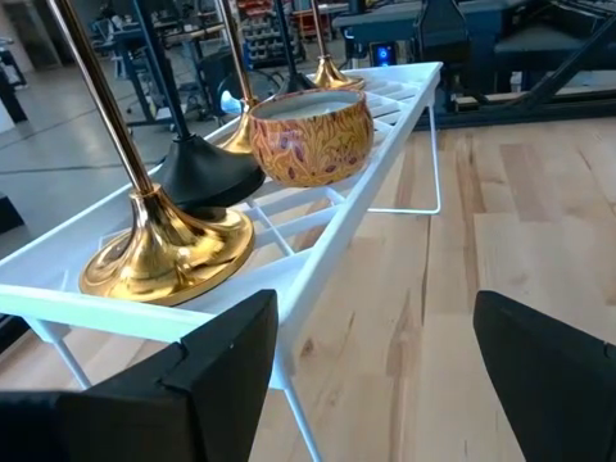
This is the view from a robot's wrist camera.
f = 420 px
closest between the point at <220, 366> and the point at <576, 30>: the point at <220, 366>
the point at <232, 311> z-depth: 0.092 metres
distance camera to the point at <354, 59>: 1.151 metres
